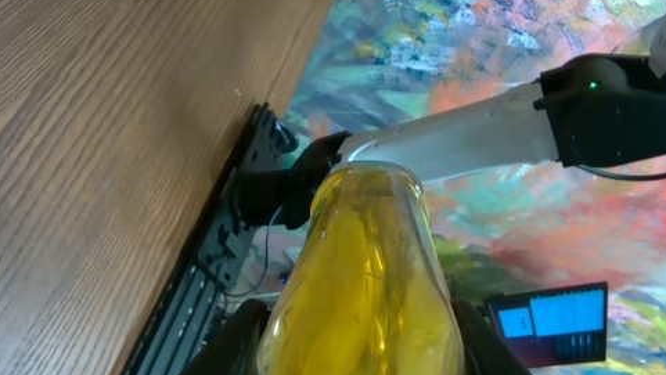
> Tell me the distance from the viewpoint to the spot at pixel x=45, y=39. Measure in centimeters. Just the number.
35.6
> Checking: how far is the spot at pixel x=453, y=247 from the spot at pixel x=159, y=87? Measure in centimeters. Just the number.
126.9
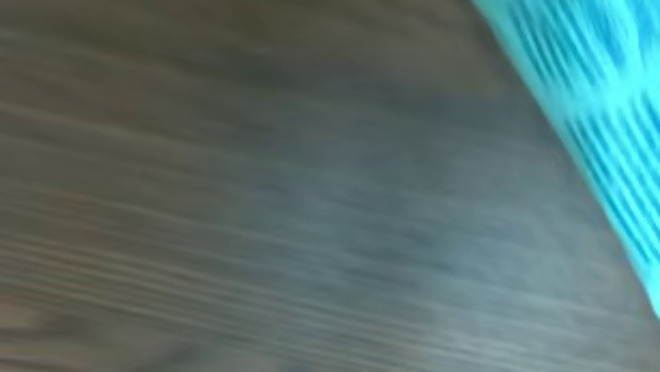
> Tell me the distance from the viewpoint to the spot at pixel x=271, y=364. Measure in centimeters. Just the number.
19.8
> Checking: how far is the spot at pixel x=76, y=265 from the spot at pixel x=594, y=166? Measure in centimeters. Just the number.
13.4
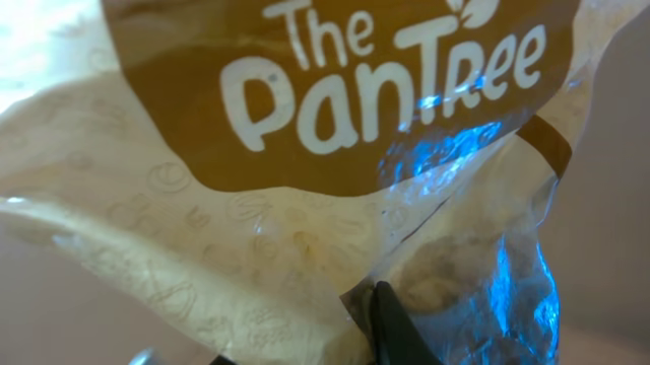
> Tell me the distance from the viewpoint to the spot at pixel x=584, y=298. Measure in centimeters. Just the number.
32.5
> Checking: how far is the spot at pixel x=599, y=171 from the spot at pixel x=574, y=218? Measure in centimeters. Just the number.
5.7
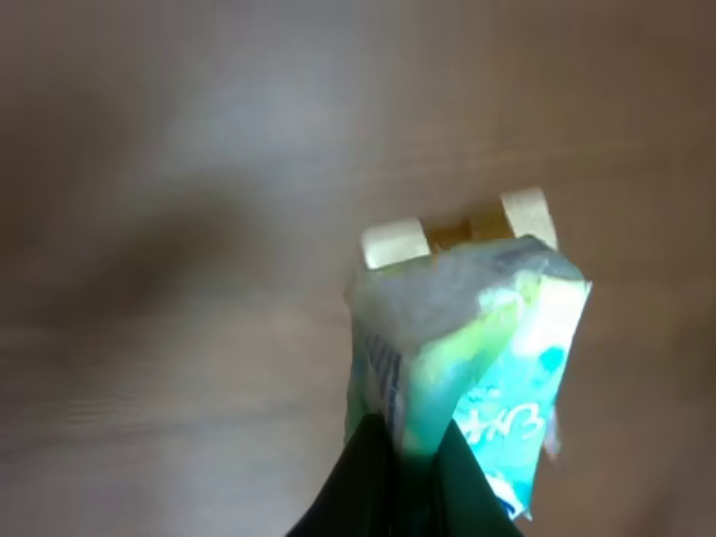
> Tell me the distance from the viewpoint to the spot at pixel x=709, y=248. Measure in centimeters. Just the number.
45.8
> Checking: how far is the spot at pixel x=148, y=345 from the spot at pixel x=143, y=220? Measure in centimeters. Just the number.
7.7
